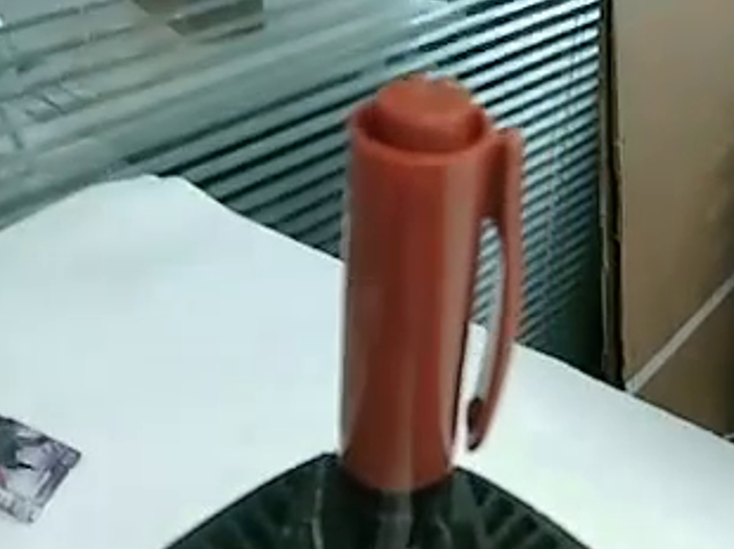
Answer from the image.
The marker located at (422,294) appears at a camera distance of 10.9 cm.
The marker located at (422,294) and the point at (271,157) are 78.9 cm apart.
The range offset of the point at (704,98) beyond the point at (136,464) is 65.0 cm.
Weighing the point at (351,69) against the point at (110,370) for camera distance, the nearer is the point at (110,370).
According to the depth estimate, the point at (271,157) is 88.8 cm from the camera.
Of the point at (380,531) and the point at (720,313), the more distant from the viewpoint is the point at (720,313).
